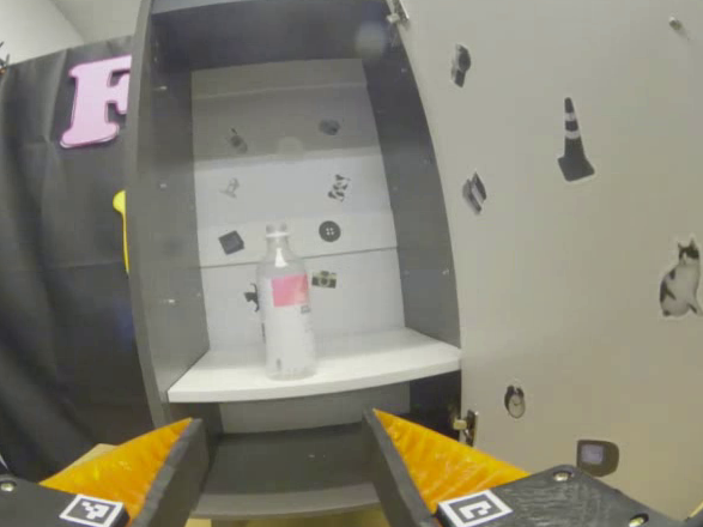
Prompt: Please tell me the depth of the door at pixel (598, 185) as seen from the camera. I need it in centimeters. Just the number.
Response: 21.5

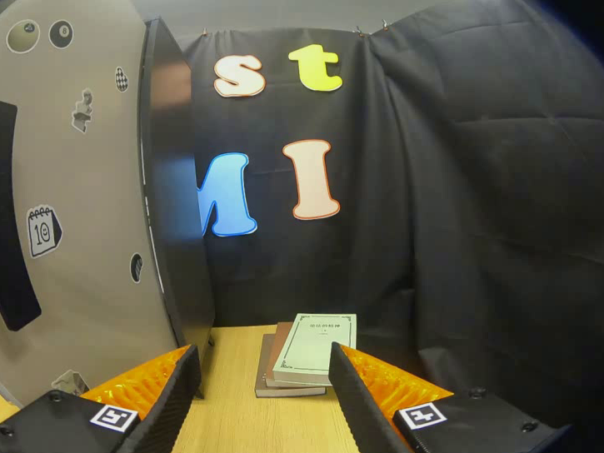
Prompt: Please tell me the depth of point (277, 162) as seen from the camera. I need it in centimeters. Just the number.
Response: 81.2

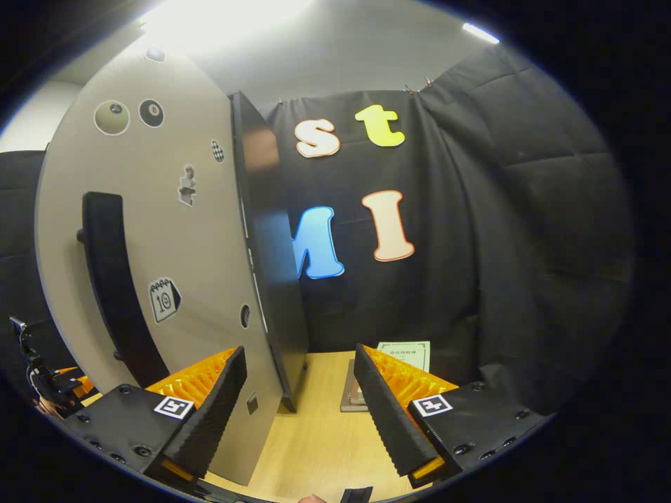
Prompt: Please tell me the depth of the cabinet door at pixel (158, 279) as seen from the camera. I need it in centimeters. Just the number.
Response: 15.0

